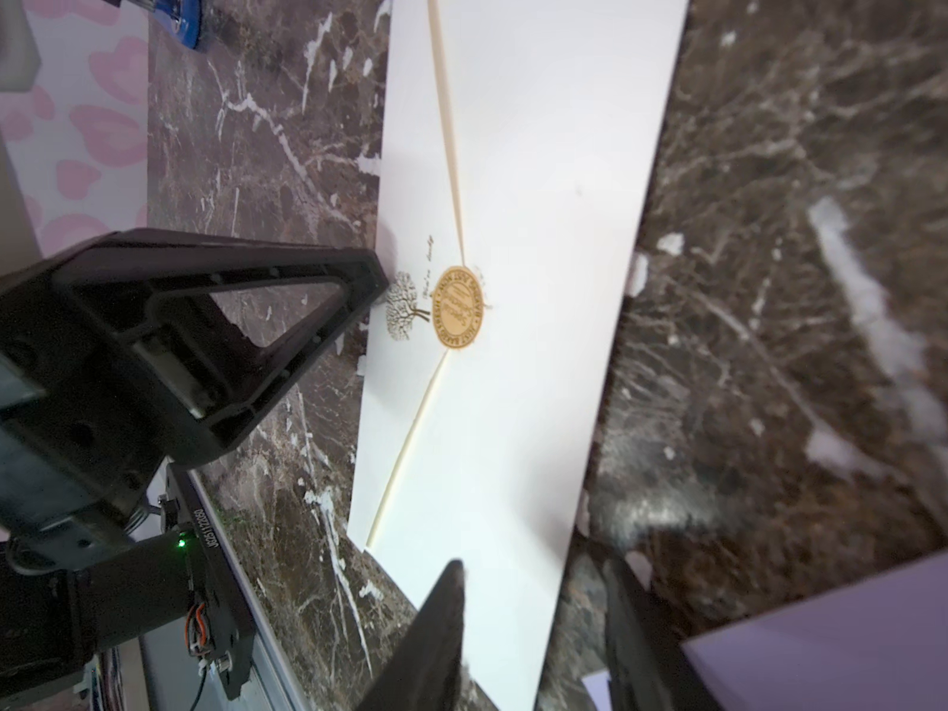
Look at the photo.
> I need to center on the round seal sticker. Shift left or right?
left
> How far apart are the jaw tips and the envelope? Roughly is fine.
approx. 12 centimeters
